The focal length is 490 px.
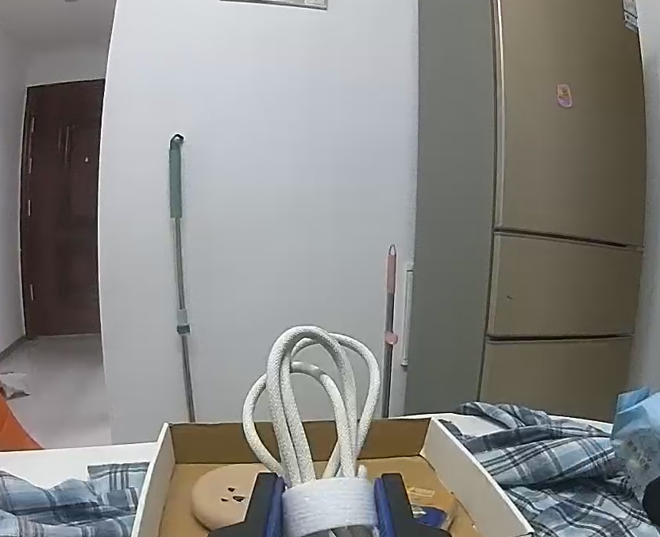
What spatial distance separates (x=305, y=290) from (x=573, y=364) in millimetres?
796

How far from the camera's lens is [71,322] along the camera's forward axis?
3.623 meters

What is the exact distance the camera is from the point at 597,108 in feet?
3.572

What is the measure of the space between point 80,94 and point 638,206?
12.857 feet

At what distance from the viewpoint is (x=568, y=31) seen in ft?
3.432

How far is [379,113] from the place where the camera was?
147.5cm

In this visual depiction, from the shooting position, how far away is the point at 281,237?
143.6cm

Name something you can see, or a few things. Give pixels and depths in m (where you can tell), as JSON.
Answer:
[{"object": "round tan disc", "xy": [224, 495], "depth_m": 0.318}, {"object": "coiled white cable", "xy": [329, 510]}, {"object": "open cardboard box", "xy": [488, 501], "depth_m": 0.307}]

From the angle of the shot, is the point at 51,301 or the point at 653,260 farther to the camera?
the point at 51,301

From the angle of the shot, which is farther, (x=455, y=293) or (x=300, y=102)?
(x=300, y=102)

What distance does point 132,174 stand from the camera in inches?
51.33

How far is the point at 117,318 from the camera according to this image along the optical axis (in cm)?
132.2

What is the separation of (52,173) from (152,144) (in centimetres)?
283.5

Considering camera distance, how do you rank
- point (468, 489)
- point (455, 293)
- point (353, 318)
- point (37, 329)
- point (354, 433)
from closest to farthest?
point (354, 433), point (468, 489), point (455, 293), point (353, 318), point (37, 329)

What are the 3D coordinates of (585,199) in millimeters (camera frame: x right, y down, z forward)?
(635, -196, 1102)

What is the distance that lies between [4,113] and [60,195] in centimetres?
86.4

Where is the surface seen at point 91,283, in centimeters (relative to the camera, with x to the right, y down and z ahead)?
(-192.6, 6.2, 363.9)

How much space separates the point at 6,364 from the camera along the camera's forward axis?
2918 mm
